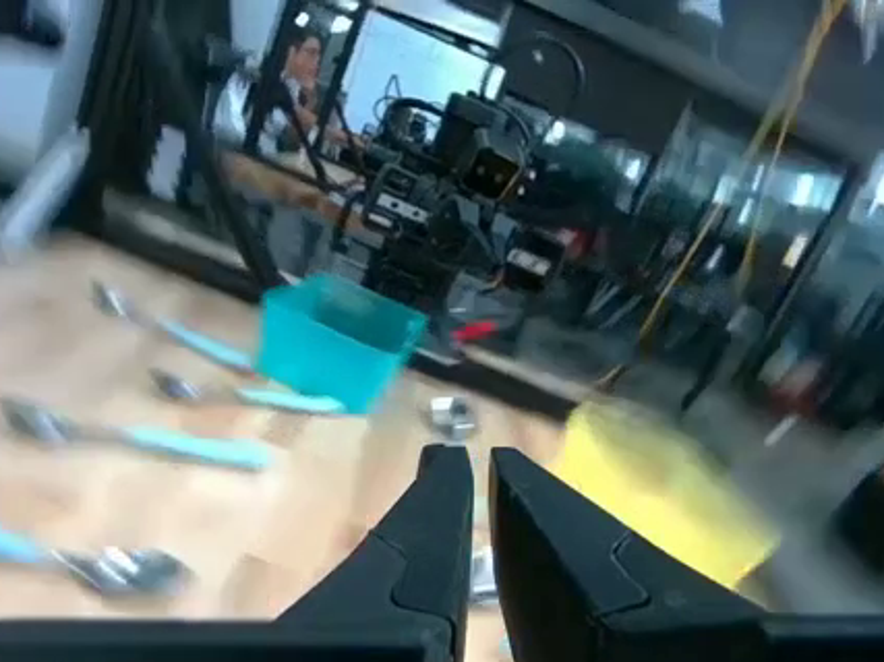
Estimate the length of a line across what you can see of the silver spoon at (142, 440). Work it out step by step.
Real size ≈ 15.5 cm
Edges: (4, 416), (267, 463)
Size in the image = √((267 - 4)² + (463 - 416)²) = 267 px
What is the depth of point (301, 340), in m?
0.572
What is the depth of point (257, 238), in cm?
73.3
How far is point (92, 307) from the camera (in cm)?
56.9
